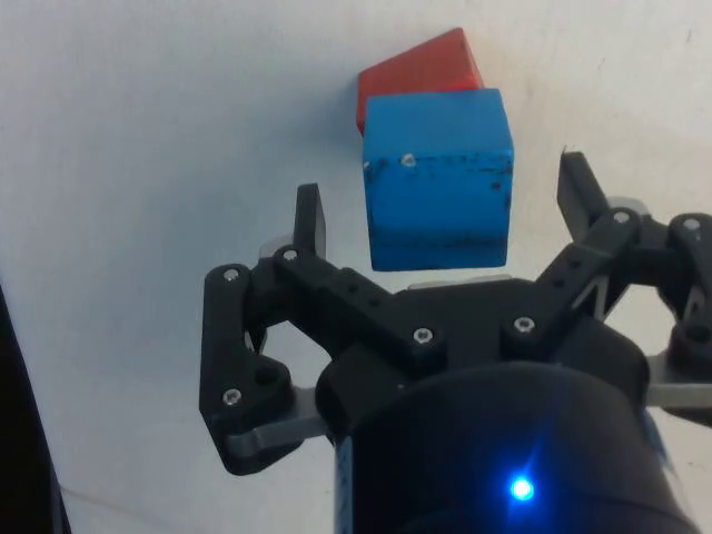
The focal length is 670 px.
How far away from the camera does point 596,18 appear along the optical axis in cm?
28.7

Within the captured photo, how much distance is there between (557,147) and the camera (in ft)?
1.067

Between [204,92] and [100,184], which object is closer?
[204,92]

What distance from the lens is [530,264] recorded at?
37.1 cm

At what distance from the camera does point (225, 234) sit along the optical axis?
364 mm

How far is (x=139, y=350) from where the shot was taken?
0.422 meters

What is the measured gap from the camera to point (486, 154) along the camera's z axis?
200 mm

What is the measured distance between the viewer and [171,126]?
324mm

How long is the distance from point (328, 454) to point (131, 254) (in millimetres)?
206

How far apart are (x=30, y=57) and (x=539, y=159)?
9.42 inches

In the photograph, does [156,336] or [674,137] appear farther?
[156,336]

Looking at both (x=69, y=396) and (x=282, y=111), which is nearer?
(x=282, y=111)

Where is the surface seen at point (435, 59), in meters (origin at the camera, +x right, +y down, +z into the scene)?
(0.031, -0.089, 0.277)

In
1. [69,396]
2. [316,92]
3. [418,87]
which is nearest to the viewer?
[418,87]

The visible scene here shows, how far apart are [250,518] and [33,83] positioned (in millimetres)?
366

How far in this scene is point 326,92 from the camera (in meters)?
0.311

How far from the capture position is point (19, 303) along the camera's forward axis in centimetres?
39.9

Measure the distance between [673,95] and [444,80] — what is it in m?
0.119

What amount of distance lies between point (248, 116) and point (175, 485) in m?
0.315

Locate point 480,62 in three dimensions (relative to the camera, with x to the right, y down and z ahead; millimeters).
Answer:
(54, -96, 301)

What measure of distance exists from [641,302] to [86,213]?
308mm

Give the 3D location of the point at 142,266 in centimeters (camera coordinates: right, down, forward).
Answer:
(-12.0, -0.7, 38.0)

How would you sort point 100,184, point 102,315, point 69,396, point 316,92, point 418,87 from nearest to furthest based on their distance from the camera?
point 418,87 → point 316,92 → point 100,184 → point 102,315 → point 69,396
